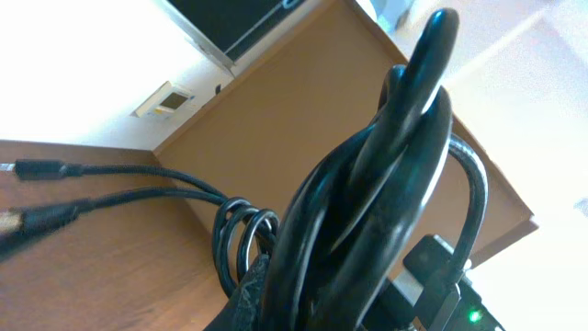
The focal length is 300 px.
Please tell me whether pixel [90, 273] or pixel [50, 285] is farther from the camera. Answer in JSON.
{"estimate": "pixel [90, 273]"}
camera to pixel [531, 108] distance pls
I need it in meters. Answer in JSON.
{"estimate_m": 2.17}
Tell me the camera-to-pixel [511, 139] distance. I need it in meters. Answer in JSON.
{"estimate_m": 2.22}
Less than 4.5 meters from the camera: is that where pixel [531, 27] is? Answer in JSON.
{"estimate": true}
